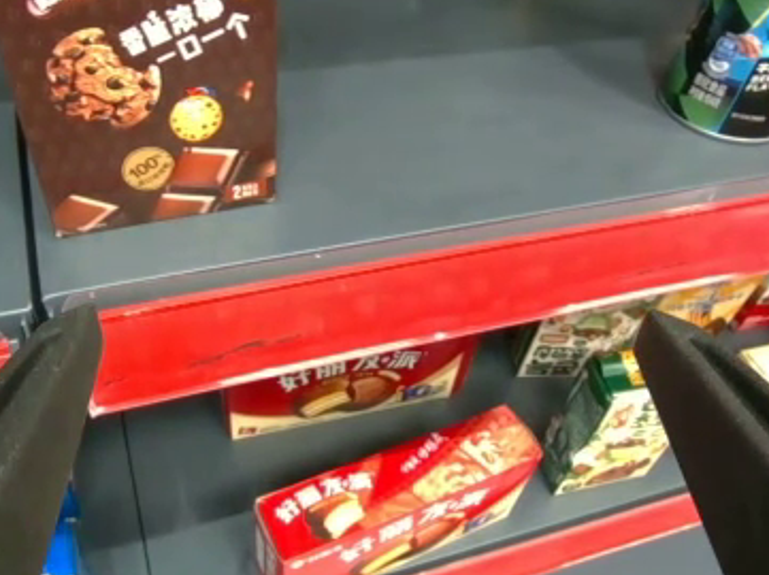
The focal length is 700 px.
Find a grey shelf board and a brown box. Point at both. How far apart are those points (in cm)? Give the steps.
Grey shelf board: at (478, 128), depth ≈ 35.4 cm
Brown box: at (137, 45), depth ≈ 23.7 cm
Gap across the image ≈ 14.1 cm
Depth gap = 35.4 - 23.7 = 11.7 cm
Straight-line distance = √(gap across the image² + depth gap²) = √(14.1² + 11.7²) = 18.3 cm
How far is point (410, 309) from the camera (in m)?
0.313
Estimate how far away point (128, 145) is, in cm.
26.3
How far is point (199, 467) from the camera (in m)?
0.696
